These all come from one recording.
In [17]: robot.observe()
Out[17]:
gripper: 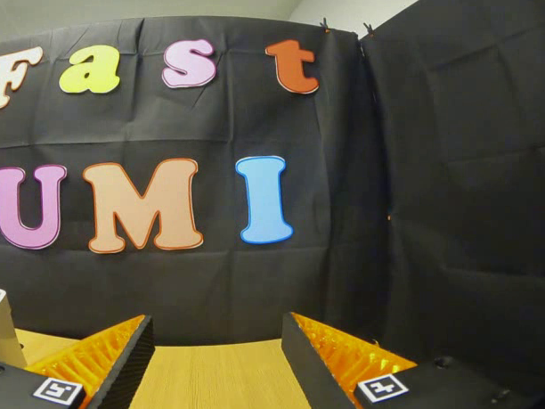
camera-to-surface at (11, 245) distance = 658 mm
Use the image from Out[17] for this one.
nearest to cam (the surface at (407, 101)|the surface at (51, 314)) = The surface at (51, 314)
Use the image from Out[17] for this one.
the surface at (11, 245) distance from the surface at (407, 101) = 1565 mm
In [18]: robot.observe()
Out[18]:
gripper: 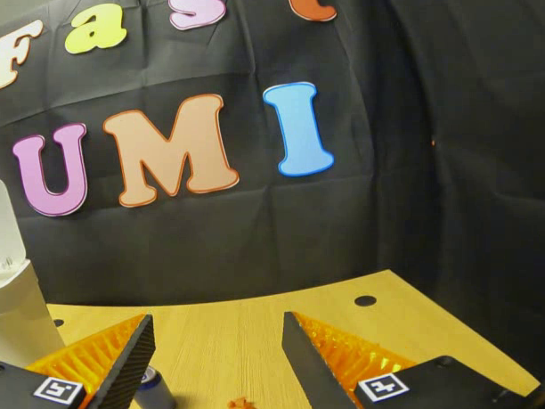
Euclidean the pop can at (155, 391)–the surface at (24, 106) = 996 mm
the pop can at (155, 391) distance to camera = 342 mm
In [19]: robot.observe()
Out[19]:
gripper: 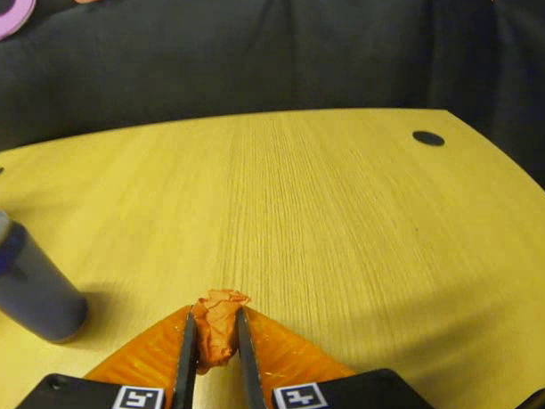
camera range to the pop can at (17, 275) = 131 mm
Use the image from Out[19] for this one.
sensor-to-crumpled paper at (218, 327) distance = 133 mm
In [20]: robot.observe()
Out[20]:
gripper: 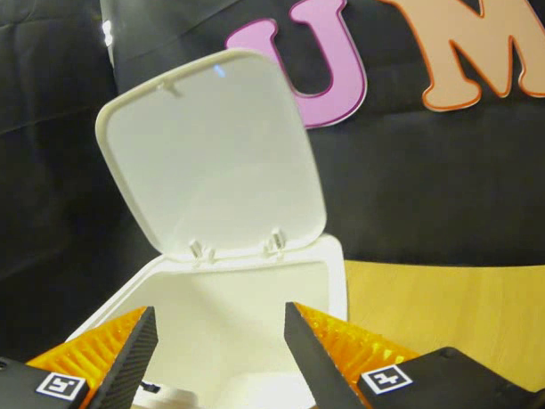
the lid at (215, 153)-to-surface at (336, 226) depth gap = 509 mm
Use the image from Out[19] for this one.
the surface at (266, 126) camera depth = 551 mm
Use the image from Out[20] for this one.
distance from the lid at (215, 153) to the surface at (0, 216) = 826 mm
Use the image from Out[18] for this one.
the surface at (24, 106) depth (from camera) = 650 mm
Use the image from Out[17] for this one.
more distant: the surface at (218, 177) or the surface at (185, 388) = The surface at (218, 177)
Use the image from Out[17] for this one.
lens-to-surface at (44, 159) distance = 738 mm
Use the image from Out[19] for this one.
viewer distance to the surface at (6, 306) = 128 mm
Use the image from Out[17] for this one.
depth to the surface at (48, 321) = 711 mm
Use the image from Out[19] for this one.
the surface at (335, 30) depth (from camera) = 562 mm
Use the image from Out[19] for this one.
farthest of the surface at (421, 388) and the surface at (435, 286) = The surface at (435, 286)
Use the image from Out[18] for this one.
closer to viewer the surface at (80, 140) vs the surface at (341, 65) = The surface at (80, 140)
